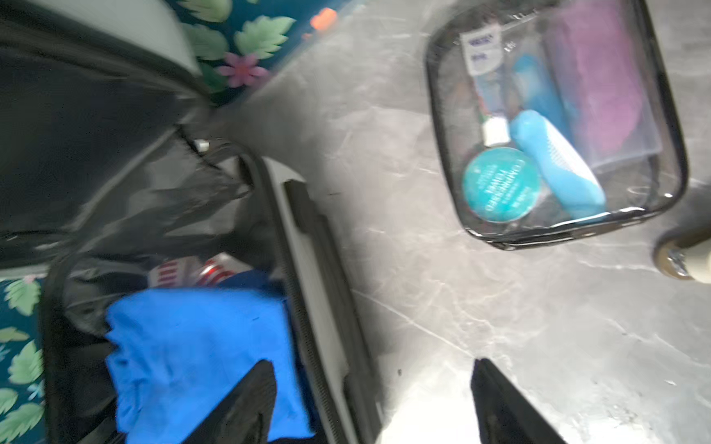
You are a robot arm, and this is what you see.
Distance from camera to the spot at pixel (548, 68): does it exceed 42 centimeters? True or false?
False

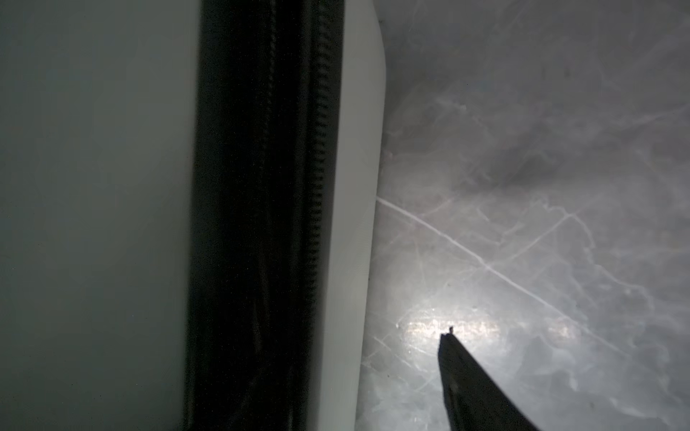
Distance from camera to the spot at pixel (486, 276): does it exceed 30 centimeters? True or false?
False

